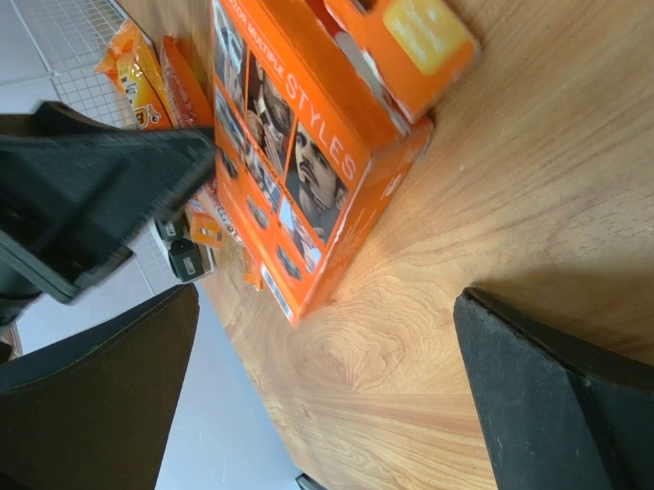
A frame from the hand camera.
How much lateral travel brings the tool tip in line with the box @ (306, 151)? In cm, please. left by 0.7
Along the approach vector, what's the offset from the TCP to the box @ (306, 151)? In cm, please. Just the number. 3.6
